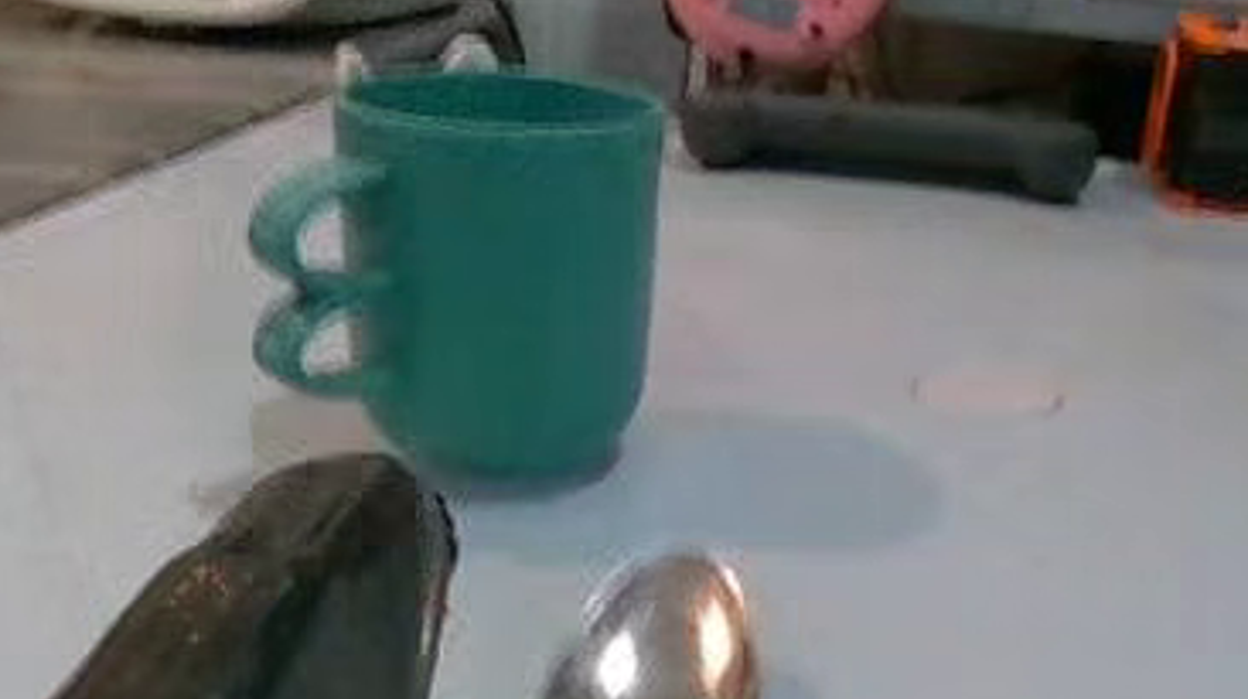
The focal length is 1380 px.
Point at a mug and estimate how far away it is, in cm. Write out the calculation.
Position in the image: (496, 199)
Endpoints: (258, 258), (653, 284)
Size in the image = √((653 - 258)² + (284 - 258)²) = 396 px
Actual size ≈ 9.0 cm
Depth = focal length × actual size / size in the image = 1380 × 9.0 / 396 = 31.4 cm
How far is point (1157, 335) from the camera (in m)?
0.490
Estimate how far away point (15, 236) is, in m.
0.499
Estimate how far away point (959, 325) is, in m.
0.479
